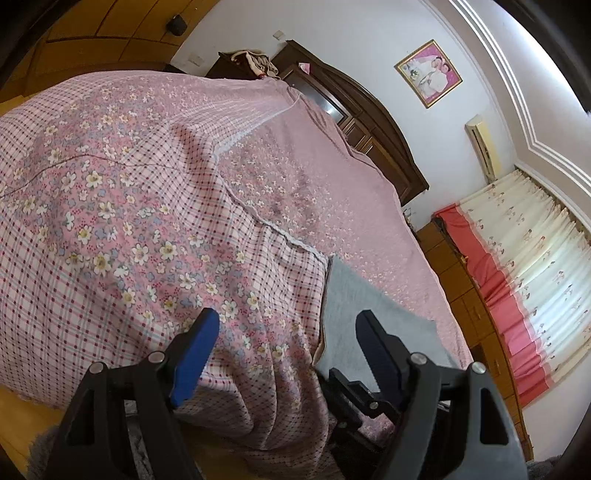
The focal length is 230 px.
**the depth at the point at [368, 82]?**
approximately 1.72 m

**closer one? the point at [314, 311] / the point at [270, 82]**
the point at [314, 311]

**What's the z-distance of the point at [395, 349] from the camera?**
approximately 0.08 m

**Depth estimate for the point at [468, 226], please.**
approximately 2.19 m

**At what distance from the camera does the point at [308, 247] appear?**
approximately 0.27 m

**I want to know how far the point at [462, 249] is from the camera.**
approximately 2.14 m

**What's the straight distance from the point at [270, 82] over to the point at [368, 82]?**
approximately 1.10 m

